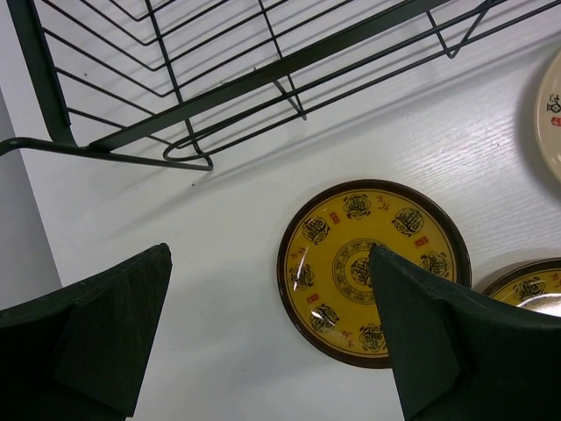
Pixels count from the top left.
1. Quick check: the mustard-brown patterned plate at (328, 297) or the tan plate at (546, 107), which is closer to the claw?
The mustard-brown patterned plate
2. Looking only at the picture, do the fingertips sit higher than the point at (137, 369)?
Yes
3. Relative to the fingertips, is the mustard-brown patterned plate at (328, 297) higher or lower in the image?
Lower
